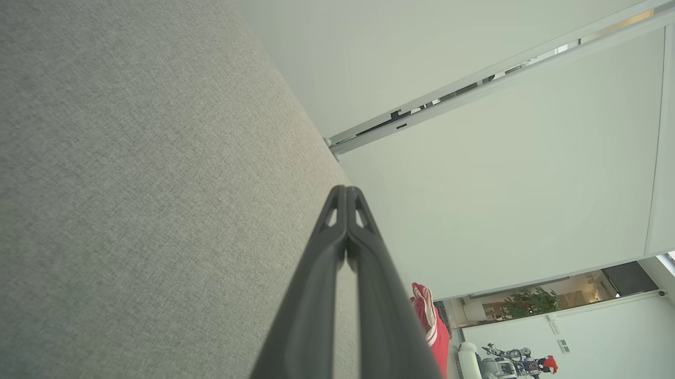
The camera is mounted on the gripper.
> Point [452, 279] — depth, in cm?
122.8 cm.
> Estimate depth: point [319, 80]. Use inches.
30.9 in.
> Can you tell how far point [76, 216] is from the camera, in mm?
136 mm.
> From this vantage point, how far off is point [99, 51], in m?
0.171 m.
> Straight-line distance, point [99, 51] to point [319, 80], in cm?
66.2 cm.
